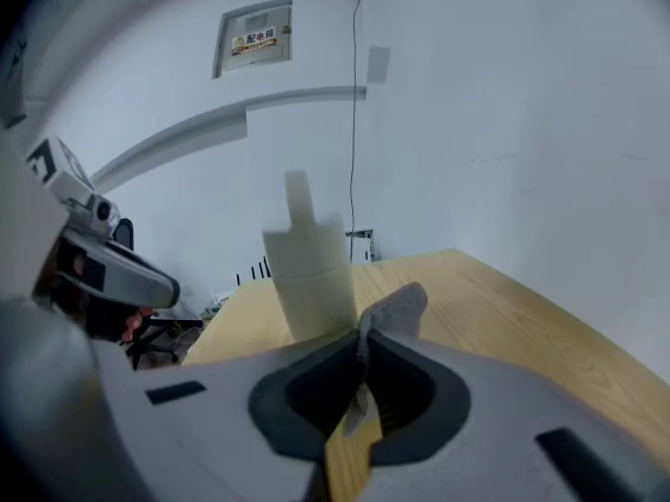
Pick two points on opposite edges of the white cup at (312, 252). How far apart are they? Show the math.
Physical span ≈ 5.0 cm
Edges: (269, 262), (344, 246)
Span in pixels = √((344 - 269)² + (262 - 246)²) = 77 px
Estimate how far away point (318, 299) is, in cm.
11.2
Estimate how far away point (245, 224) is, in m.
1.013
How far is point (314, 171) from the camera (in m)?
0.922
